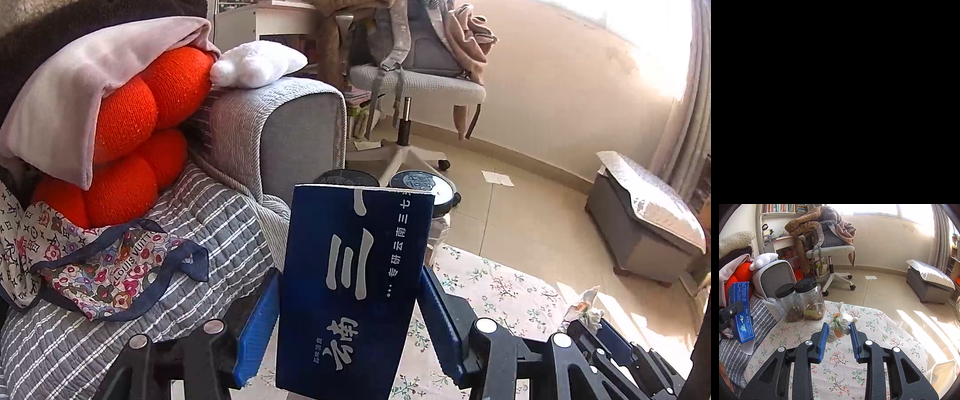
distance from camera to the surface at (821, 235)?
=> 76.1 cm
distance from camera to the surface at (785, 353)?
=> 5.8 cm
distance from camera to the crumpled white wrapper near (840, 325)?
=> 12.3 cm
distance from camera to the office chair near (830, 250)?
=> 72.6 cm
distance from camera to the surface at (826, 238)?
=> 76.8 cm
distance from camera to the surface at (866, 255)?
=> 139.4 cm
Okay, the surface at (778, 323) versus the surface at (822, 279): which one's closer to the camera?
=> the surface at (778, 323)
